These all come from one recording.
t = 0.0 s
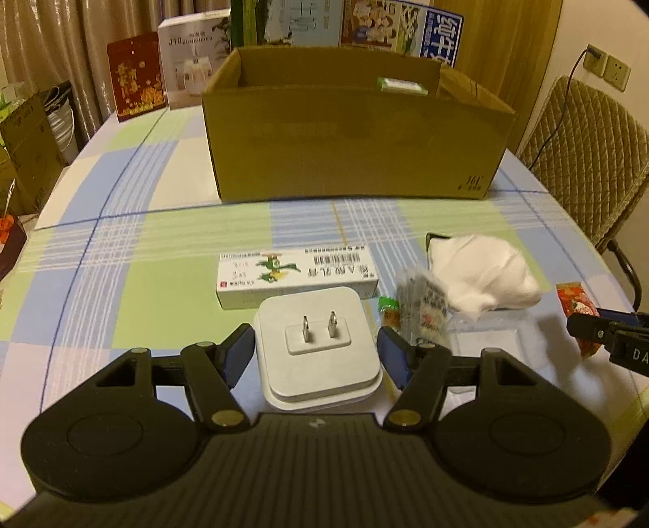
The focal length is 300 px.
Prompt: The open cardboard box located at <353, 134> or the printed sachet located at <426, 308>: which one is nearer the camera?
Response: the printed sachet

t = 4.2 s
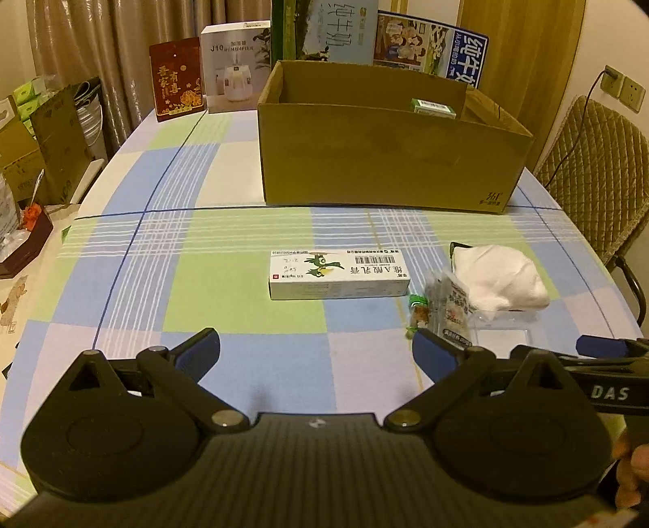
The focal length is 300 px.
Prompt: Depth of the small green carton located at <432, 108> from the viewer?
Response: ~32.3 centimetres

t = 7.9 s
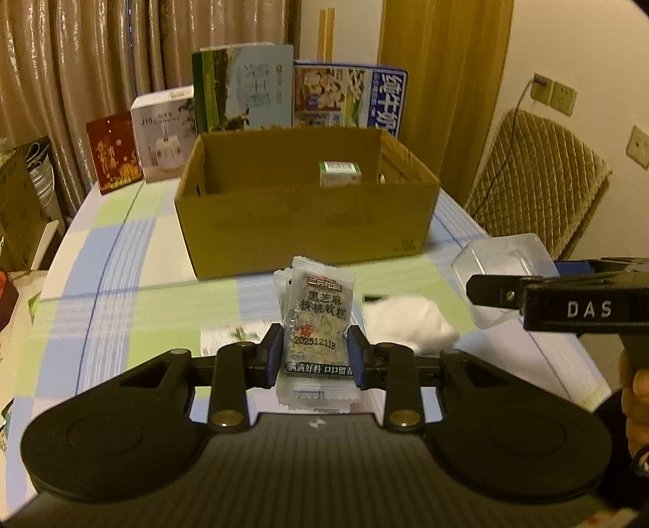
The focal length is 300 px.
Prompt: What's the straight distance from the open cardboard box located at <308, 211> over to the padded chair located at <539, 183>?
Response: ~77.8 centimetres

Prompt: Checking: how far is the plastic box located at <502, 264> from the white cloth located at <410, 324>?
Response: ~14.8 centimetres

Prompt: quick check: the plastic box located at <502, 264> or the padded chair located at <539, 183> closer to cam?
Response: the plastic box

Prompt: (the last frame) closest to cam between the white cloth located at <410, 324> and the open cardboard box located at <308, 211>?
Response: the white cloth

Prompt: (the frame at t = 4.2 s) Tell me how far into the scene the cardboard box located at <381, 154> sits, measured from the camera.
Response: ~30.8 centimetres

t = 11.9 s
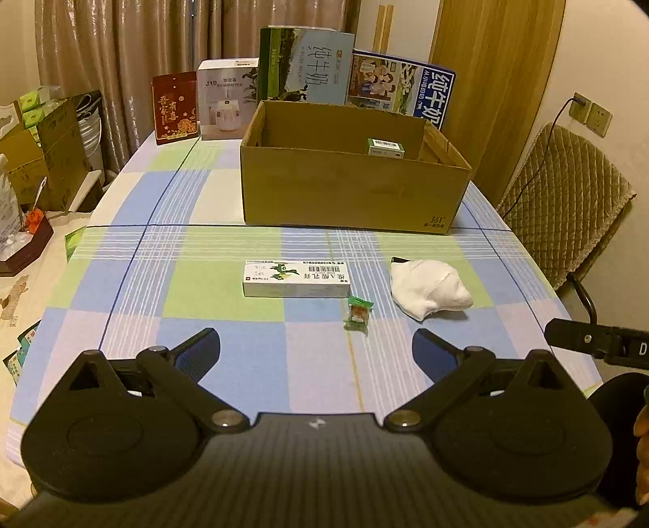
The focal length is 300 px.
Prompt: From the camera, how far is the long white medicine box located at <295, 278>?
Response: ~34.8 centimetres

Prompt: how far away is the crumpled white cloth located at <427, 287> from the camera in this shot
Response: ~34.2 centimetres

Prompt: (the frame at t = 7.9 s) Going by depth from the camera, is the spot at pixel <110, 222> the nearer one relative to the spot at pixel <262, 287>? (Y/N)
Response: N

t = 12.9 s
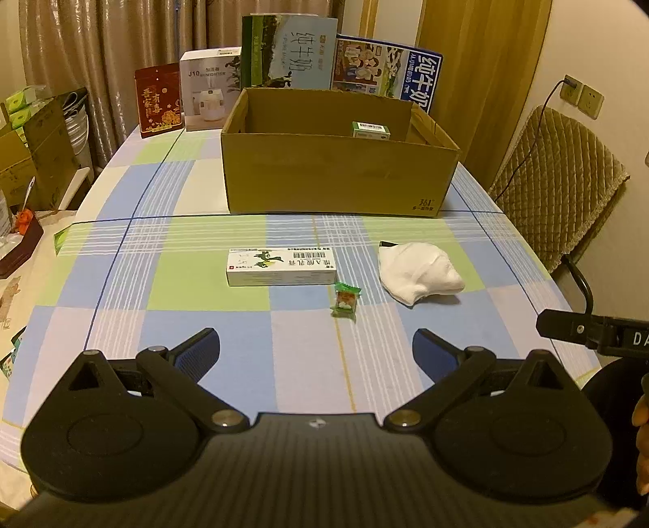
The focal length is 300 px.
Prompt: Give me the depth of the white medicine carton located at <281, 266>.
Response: ~33.8 centimetres

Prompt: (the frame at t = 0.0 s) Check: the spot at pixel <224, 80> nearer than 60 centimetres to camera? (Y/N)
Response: Y

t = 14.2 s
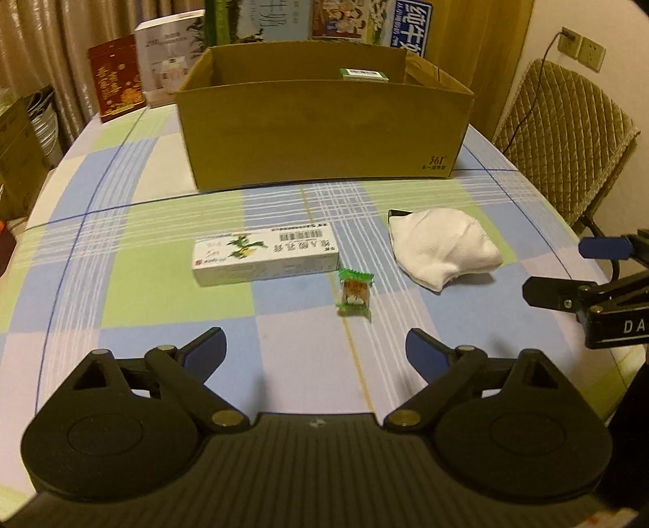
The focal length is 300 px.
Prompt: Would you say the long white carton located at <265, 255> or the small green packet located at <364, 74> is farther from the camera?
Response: the small green packet

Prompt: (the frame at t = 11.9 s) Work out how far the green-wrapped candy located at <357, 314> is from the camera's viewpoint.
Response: ~33.7 centimetres

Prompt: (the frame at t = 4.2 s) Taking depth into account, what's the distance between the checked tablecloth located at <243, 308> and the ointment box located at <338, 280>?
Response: ~8.7 centimetres

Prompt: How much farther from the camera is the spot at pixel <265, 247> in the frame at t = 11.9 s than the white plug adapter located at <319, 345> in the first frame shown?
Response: 28.7 centimetres

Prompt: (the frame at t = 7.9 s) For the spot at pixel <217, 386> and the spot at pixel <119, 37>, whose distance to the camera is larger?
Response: the spot at pixel <119, 37>

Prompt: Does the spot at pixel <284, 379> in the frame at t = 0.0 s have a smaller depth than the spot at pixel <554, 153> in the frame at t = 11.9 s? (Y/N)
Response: Y

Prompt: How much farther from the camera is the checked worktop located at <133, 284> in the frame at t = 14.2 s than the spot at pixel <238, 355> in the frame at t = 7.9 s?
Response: 15.7 centimetres

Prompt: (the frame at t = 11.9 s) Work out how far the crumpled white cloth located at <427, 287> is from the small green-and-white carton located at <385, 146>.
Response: ~22.3 centimetres

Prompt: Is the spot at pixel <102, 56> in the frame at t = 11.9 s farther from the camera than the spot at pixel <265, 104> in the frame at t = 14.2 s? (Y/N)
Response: Y

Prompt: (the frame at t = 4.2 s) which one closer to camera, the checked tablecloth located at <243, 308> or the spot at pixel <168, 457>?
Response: the spot at pixel <168, 457>

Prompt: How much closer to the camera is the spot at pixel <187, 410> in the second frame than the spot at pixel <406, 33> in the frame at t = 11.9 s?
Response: 69.0 centimetres

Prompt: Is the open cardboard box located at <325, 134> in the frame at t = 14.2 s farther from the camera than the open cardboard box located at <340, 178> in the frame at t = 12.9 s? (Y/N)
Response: N

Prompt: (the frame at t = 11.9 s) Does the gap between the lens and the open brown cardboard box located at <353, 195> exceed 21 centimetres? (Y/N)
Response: Y

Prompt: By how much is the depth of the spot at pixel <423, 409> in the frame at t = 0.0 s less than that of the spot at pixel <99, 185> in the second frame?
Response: 31.7 centimetres

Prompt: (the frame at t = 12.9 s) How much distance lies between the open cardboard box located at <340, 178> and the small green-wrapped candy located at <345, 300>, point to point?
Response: ~17.2 centimetres

